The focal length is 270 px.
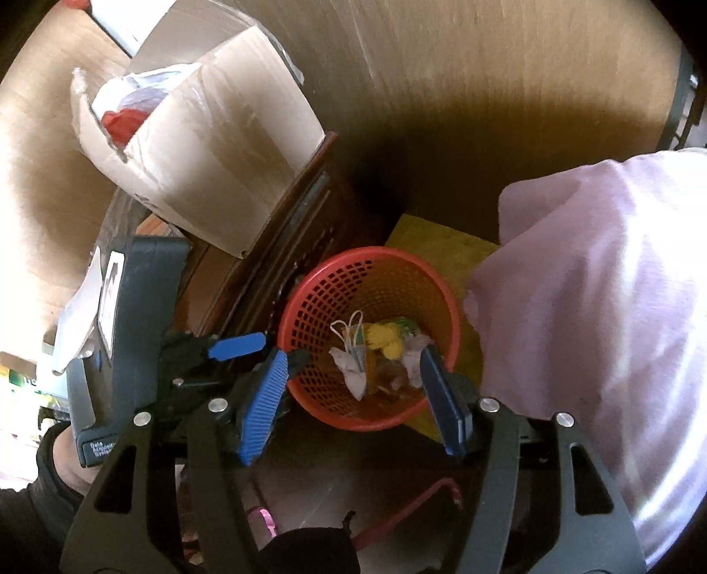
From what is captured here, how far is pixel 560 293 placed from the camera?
0.362 ft

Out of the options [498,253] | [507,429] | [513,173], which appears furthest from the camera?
[513,173]

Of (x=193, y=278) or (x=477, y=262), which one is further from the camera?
(x=477, y=262)

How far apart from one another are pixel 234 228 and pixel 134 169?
12.7cm

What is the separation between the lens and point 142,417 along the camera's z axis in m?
0.061

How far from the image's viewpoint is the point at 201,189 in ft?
0.684

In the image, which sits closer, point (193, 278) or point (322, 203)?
point (193, 278)

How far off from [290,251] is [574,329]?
33.6cm

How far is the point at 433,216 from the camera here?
0.511m

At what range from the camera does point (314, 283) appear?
1.171 ft

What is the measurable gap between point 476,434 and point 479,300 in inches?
8.98

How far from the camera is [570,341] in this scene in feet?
0.334

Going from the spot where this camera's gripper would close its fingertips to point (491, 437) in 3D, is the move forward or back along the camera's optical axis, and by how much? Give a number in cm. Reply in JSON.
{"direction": "back", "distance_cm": 7.0}

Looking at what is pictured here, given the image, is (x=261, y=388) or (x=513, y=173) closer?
(x=261, y=388)

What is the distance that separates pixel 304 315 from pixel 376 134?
290 millimetres

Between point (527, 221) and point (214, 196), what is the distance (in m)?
0.283

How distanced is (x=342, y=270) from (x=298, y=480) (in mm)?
587

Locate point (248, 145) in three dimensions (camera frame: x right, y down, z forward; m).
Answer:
(-0.105, -0.136, 0.229)

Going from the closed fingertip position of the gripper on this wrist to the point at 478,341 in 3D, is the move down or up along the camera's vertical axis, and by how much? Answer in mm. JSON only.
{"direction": "down", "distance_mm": 58}

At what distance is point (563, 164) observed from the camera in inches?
8.72

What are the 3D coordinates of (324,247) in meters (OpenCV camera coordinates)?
(-0.047, -0.057, 0.423)

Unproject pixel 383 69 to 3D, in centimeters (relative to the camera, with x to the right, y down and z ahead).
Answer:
(3.3, -25.3, 24.6)

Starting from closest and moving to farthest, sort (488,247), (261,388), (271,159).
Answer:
(261,388) → (271,159) → (488,247)

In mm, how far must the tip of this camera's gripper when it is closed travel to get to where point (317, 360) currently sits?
273

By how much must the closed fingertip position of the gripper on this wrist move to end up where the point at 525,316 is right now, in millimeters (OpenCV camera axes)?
(104, -16, 14)

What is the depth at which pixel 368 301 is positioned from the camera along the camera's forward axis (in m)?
0.433

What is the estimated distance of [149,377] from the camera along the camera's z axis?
9.2 centimetres
